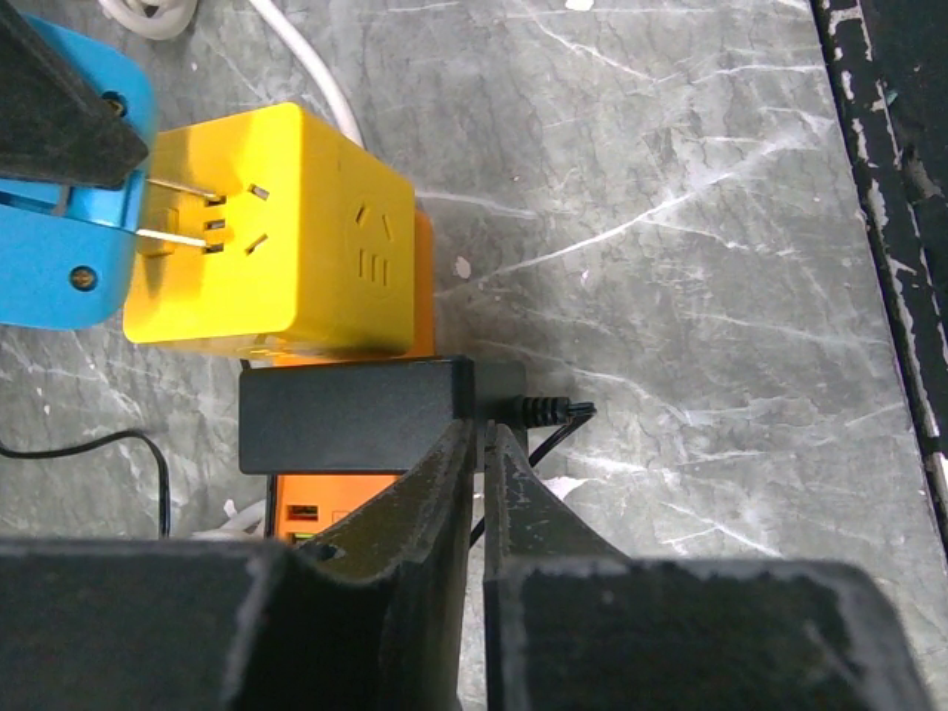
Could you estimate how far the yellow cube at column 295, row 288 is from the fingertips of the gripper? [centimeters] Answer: 5.7
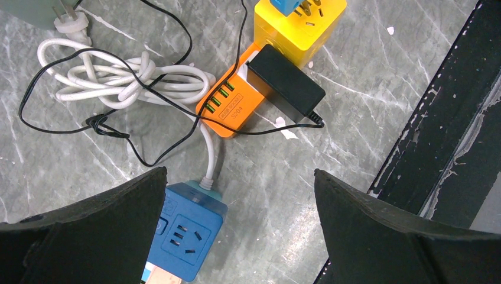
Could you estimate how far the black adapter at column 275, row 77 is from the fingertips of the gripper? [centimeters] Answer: 11.3
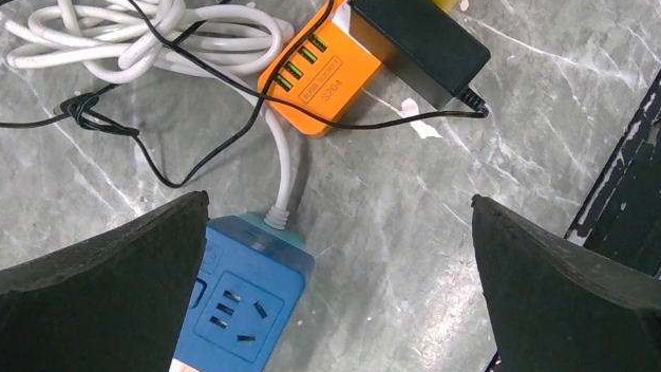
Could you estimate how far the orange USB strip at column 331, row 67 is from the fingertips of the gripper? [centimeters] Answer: 13.8
